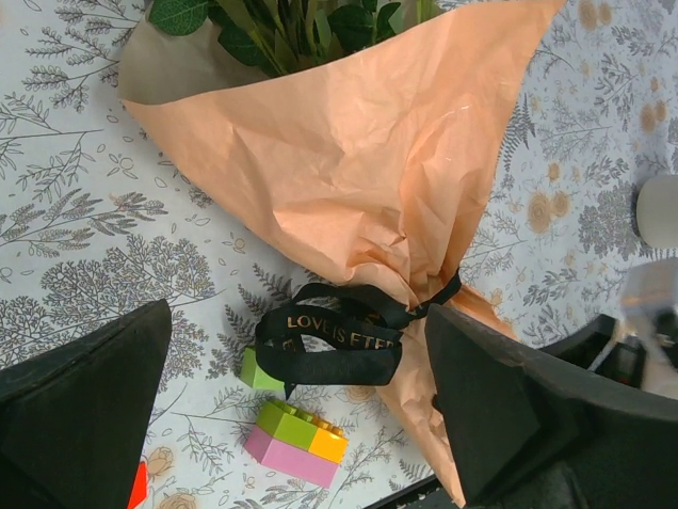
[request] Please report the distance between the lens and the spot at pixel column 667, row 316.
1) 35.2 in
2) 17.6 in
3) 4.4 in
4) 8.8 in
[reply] 4
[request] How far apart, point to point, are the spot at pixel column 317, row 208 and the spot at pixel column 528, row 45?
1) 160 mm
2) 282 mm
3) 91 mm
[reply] 1
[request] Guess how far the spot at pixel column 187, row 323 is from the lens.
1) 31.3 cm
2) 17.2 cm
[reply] 1
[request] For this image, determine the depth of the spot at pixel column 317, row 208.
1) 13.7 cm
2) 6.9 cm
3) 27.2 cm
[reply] 3
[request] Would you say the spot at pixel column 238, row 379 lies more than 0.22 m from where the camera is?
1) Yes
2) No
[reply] 1
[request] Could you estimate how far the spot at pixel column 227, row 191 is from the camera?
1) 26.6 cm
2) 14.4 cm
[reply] 1
